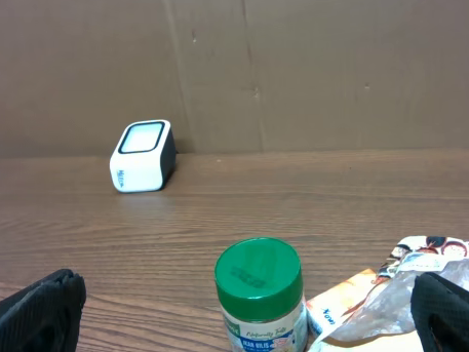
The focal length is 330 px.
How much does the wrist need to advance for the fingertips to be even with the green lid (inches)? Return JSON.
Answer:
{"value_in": 4.5}
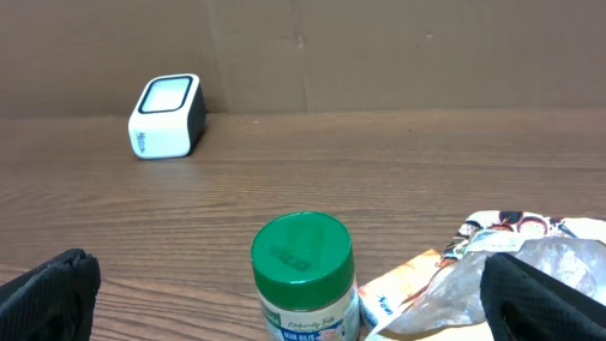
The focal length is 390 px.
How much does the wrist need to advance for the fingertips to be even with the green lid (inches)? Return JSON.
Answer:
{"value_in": 4.5}
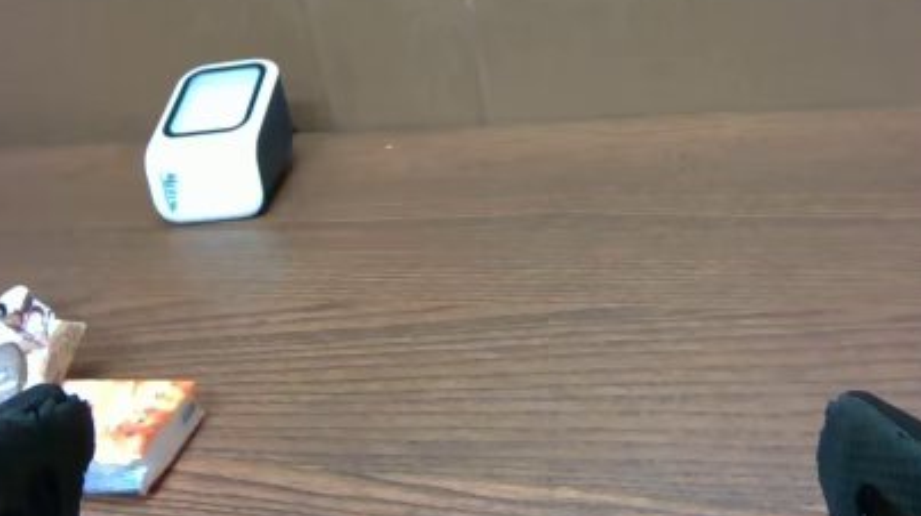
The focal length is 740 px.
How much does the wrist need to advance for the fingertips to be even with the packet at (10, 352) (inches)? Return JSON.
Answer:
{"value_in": 9.5}
